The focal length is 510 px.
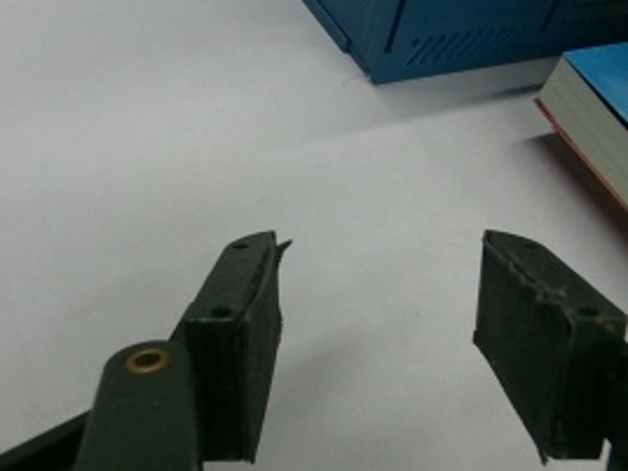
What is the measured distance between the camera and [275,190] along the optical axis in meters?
0.165

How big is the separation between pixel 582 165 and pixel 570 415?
15.7 centimetres

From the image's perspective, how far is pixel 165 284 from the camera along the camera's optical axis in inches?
5.48

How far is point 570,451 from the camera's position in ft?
0.238

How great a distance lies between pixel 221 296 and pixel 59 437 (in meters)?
0.027

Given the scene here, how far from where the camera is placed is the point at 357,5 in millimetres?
199

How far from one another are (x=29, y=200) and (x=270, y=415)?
0.092m

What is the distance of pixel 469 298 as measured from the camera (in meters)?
0.153

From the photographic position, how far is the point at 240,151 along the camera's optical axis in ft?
0.566

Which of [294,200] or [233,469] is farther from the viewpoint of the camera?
[294,200]

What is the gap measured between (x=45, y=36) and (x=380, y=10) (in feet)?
0.406

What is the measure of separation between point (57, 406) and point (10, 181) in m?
0.071

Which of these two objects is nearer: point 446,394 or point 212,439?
point 212,439

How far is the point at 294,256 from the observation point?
0.151 m

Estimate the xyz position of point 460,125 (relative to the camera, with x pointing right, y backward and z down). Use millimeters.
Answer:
(59, -201, -44)

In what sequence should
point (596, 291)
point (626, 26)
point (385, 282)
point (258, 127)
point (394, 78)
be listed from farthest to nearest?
point (626, 26), point (394, 78), point (258, 127), point (385, 282), point (596, 291)

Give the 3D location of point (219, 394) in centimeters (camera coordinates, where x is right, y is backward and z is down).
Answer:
(-1.3, -7.3, 2.3)

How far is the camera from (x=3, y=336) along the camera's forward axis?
12.4cm

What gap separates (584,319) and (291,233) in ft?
0.328

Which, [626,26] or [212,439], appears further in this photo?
[626,26]

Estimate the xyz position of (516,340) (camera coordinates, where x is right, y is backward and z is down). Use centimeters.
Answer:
(3.4, -8.3, 1.8)

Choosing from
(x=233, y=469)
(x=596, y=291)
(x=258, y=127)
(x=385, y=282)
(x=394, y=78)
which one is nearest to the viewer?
(x=596, y=291)

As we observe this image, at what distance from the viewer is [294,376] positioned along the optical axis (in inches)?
5.11
